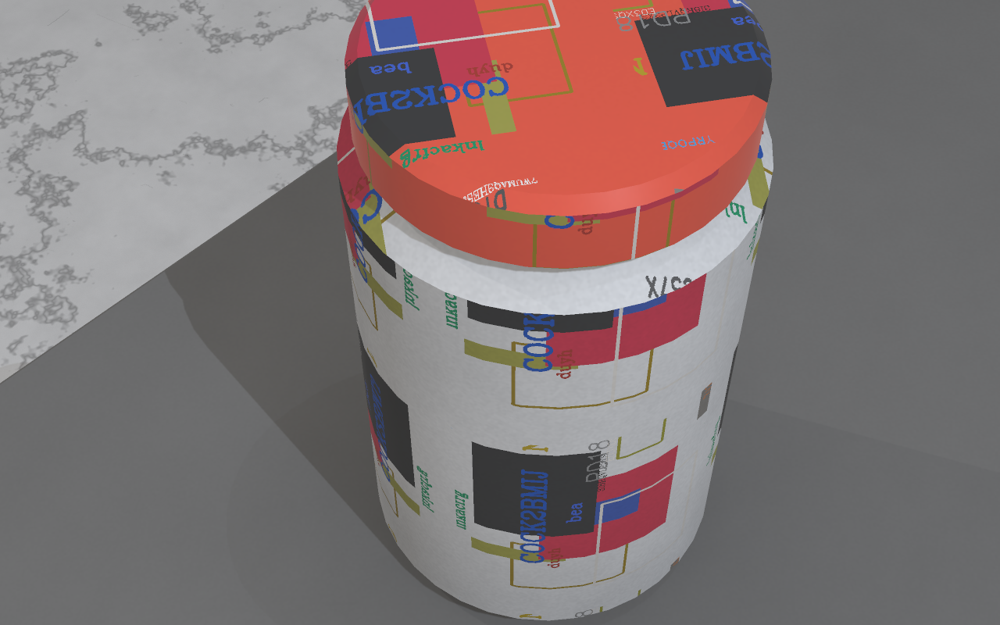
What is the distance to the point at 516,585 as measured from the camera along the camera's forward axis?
0.913ft

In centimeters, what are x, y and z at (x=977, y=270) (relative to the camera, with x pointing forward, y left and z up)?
(35.0, -11.1, 1.0)

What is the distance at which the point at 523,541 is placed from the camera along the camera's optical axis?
265mm

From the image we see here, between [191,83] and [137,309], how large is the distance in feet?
4.022

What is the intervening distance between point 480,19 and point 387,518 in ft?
0.379

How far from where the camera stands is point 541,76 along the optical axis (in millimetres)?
215

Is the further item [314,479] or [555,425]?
[314,479]

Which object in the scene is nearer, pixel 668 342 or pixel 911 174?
pixel 668 342

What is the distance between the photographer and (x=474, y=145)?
0.206 m

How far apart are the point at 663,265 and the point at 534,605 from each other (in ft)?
0.309

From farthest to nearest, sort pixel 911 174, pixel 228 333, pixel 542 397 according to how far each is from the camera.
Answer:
pixel 911 174
pixel 228 333
pixel 542 397

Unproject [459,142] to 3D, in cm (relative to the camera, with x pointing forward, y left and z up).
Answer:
(20.7, 0.6, 2.3)

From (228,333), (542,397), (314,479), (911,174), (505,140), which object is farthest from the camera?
(911,174)

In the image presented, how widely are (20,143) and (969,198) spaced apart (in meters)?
1.262

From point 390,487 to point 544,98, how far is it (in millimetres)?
98

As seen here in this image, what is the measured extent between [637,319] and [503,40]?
4.5cm

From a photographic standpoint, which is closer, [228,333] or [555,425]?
[555,425]

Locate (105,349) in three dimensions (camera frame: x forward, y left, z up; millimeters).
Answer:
(336, 88, -8)

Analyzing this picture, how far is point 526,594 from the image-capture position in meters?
0.281

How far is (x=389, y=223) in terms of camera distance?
221 millimetres

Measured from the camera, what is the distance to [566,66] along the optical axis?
21.6 cm

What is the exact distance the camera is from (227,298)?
1.133 ft

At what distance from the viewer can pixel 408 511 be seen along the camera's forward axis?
27.9cm
